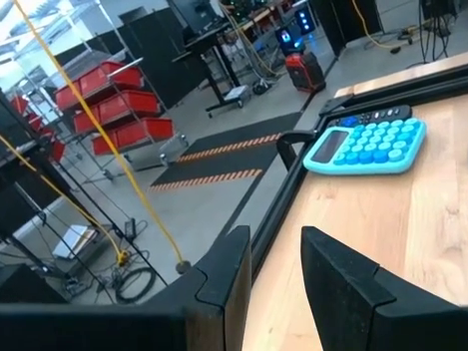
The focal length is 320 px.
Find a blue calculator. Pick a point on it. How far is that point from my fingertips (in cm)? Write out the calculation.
Where the fingertips would meet: at (282, 239), depth ~ 11.0 cm
Blue calculator: at (374, 149), depth ~ 43.5 cm
Ahead = object depth - fingertip depth = 43.5 - 11.0 = 32.5 cm
Right of the fingertips ~ 15.5 cm
Down from the fingertips ~ -6.5 cm
Straight-line distance = sqrt(ahead**2 + right**2 + down**2) = sqrt(32.5**2 + 15.5**2 + (-6.5)**2) = 36.6 cm
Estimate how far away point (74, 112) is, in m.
3.780
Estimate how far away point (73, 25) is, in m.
3.954
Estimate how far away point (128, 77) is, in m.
3.470
